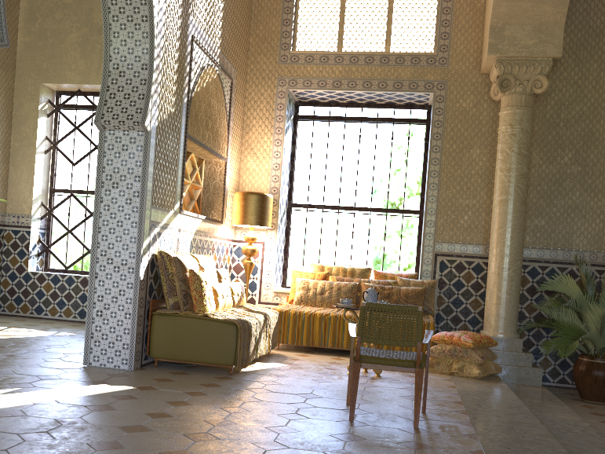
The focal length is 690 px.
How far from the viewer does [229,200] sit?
1329cm

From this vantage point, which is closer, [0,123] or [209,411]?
[209,411]

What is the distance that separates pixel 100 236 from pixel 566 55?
9.16 meters

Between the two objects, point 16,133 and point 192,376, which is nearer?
point 192,376

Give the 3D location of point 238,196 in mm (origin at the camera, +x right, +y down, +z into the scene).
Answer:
(-1188, -552, 12816)

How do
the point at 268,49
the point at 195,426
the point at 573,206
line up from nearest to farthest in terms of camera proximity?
the point at 195,426 < the point at 573,206 < the point at 268,49

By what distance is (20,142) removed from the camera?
14.7m

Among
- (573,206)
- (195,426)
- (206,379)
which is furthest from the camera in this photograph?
(573,206)

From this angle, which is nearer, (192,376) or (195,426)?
(195,426)

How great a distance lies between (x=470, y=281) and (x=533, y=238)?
1386 millimetres

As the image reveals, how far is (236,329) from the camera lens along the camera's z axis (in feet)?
29.7

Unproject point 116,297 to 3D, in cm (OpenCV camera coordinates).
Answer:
(-242, 91, 891)

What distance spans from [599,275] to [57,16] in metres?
11.9

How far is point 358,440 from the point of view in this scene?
20.2 ft

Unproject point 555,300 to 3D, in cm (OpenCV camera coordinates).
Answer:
(410, 119, 1138)

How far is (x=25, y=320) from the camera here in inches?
544

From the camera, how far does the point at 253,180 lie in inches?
547

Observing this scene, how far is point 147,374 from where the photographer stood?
28.5 ft

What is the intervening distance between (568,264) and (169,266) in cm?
751

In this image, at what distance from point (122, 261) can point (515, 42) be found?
25.3 ft

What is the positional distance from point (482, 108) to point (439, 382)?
18.9 ft

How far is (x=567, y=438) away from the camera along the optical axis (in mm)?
7758

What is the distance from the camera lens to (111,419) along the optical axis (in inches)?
243
